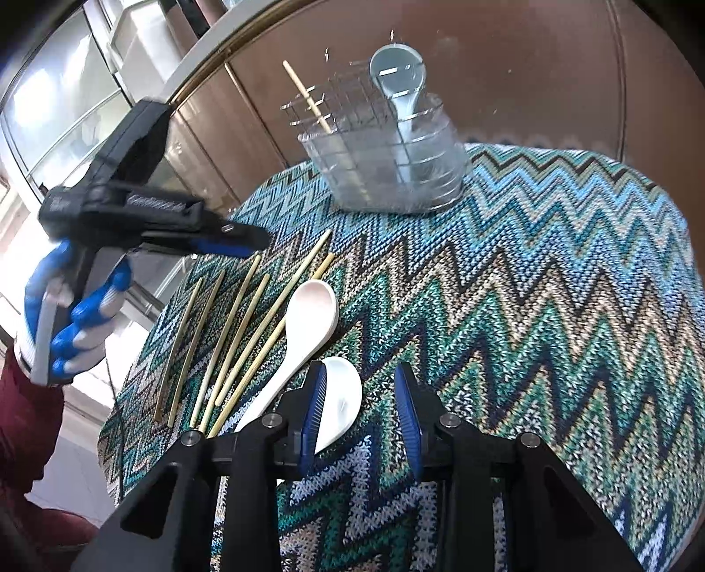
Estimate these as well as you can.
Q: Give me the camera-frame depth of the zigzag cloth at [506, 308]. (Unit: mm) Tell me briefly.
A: I'd estimate 160 mm.
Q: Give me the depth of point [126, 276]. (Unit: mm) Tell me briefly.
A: I'd estimate 135 mm.
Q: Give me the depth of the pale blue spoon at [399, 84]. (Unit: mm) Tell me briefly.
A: I'd estimate 168 mm.
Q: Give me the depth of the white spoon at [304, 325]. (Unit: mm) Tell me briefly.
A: I'd estimate 199 mm.
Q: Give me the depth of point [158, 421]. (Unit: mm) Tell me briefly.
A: I'd estimate 208 mm.
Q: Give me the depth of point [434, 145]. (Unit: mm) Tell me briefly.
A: I'd estimate 188 mm.
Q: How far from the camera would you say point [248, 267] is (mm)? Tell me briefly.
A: Maybe 295 mm.
